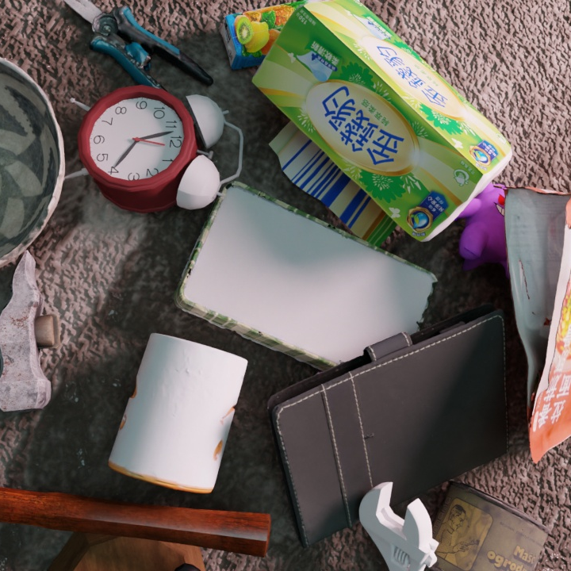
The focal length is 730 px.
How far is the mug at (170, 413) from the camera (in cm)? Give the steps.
Endpoints: (198, 342), (158, 485)
Actual span ~ 11.5 cm
Span in pixels = sqrt((198 - 158)**2 + (485 - 342)**2) = 148 px
Depth = focal length * actual span / span in pixels = 730 * 11.5 / 148 = 56.7 cm
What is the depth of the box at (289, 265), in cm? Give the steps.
Endpoints: (203, 231), (418, 329)
Actual span ~ 20.1 cm
Span in pixels = sqrt((418 - 203)**2 + (329 - 231)**2) = 236 px
Depth = focal length * actual span / span in pixels = 730 * 20.1 / 236 = 62.2 cm
